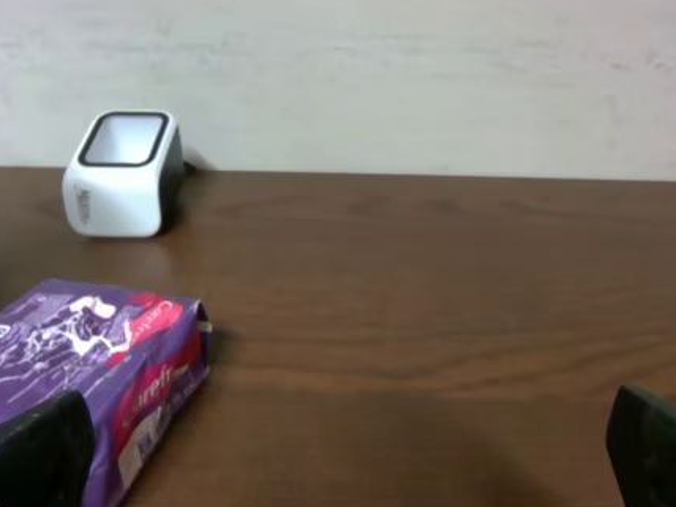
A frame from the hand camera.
side-to-side offset of the purple pack @ [111, 341] from fingertips
In mm, please. A rough figure will do. Say it as you would aloud. one hundred twenty millimetres left
Advance the TCP 80 millimetres along its approach direction: would it remain short of the purple pack @ [111, 341]? yes
